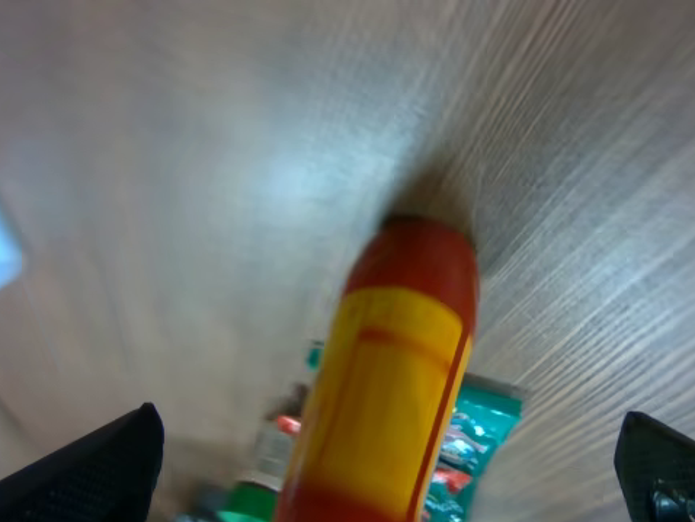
(1) Starting from the current fingertip position, how should the arm move in the gripper frame to reach the green lid at (253,499) (metres)? Round it.
Solution: Move the gripper 0.11 metres to the left, 0.25 metres down and 0.18 metres forward.
